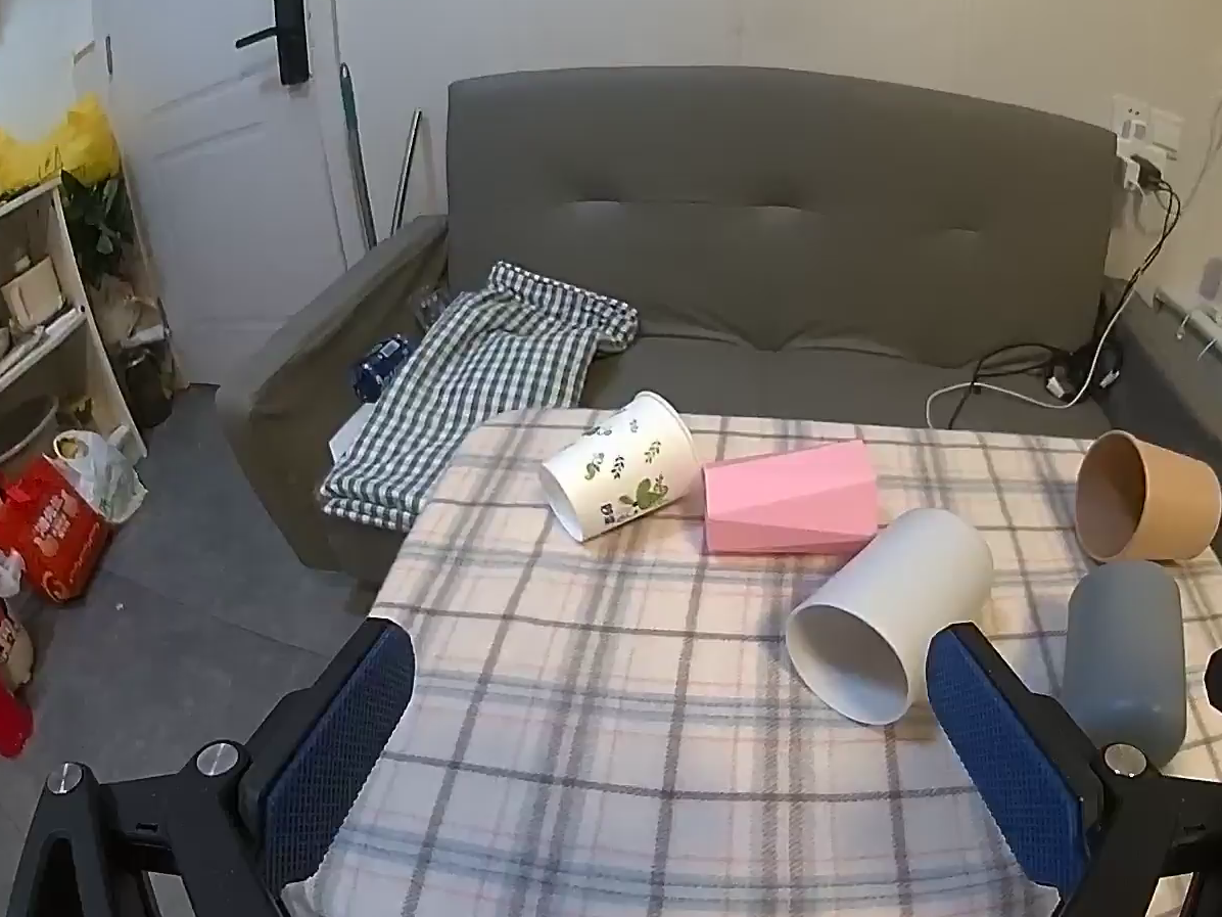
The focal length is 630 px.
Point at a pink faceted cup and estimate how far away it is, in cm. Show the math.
Location: (789, 498)
Edge pixels: (704, 519), (877, 494)
Span in pixels = √((877 - 704)² + (519 - 494)²) = 175 px
Actual span ≈ 9.7 cm
Depth = focal length · actual span / span in pixels = 630 · 9.7 / 175 = 34.9 cm
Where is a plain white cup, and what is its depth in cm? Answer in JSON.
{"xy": [885, 615], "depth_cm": 24.7}
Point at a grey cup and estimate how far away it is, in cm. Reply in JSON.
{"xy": [1125, 659], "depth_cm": 22.3}
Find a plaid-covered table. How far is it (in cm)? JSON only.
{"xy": [589, 729], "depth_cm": 27.5}
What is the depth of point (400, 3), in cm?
89.5
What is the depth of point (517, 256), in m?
1.025
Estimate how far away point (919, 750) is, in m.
0.259
